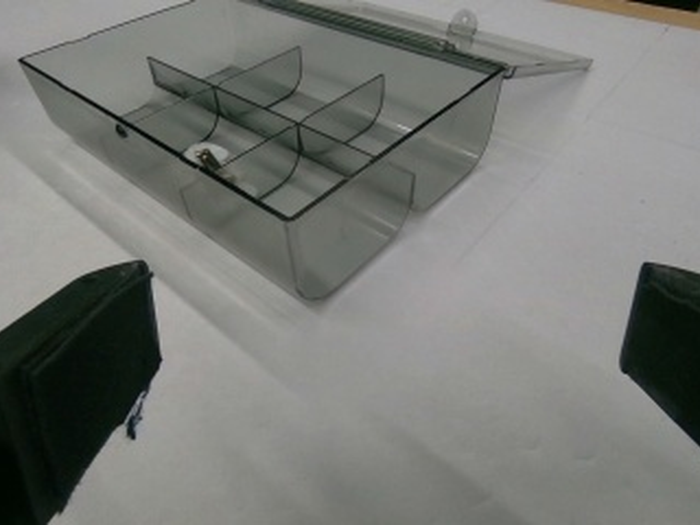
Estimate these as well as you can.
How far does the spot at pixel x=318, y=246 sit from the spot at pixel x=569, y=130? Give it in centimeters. around 16.4 cm
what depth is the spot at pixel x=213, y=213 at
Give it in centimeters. around 16.2 cm
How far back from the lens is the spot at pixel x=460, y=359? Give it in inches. around 5.9 in
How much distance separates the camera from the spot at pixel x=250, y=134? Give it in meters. around 0.230 m
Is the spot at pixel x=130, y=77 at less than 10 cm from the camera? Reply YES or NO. NO
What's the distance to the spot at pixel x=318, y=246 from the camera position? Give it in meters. around 0.145 m
